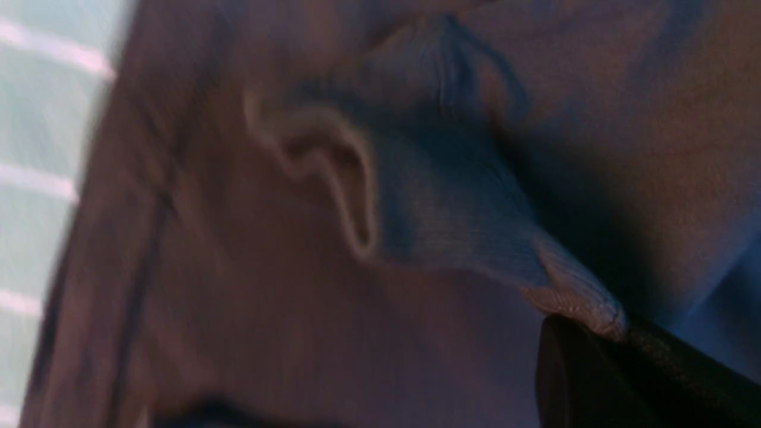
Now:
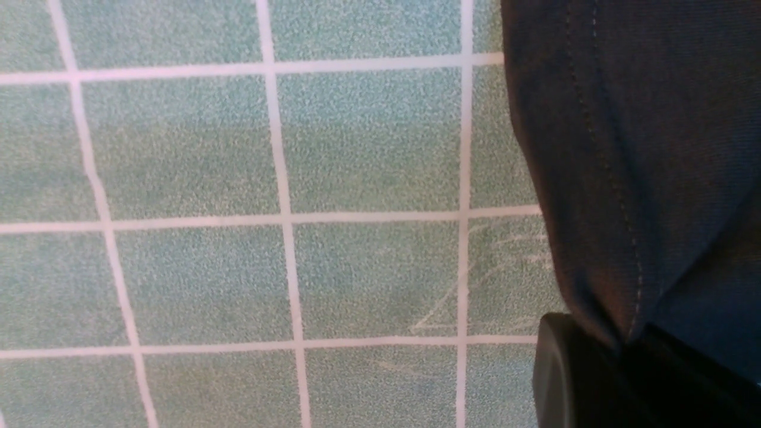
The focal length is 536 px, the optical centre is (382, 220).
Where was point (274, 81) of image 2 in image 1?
out of view
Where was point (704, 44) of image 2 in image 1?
out of view
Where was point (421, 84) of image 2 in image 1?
out of view
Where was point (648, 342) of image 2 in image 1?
on the gripper
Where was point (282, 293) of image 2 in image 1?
out of view
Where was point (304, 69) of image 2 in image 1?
out of view
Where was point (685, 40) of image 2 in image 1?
out of view
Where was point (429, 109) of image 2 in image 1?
out of view
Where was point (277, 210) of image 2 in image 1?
out of view
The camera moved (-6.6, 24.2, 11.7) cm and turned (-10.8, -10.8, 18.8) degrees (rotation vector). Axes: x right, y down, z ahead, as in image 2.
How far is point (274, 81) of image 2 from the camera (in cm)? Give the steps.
In image 1: out of view, so can't triangulate
Estimated depth ≈ 13.5 cm
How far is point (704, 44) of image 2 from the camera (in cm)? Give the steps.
In image 1: out of view, so can't triangulate
Estimated depth ≈ 12.6 cm
